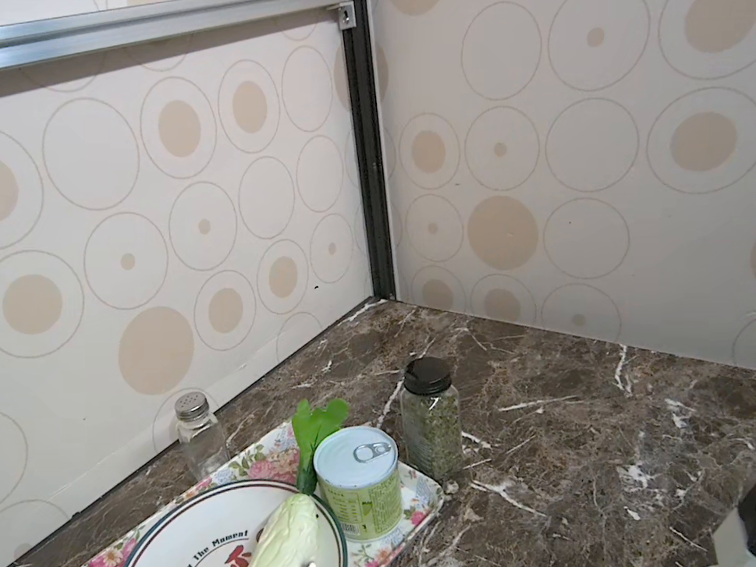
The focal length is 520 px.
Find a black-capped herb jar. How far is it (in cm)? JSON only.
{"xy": [427, 397], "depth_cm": 46.8}
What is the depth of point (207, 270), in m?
0.680
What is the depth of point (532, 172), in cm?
69.4
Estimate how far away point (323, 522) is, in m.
0.453
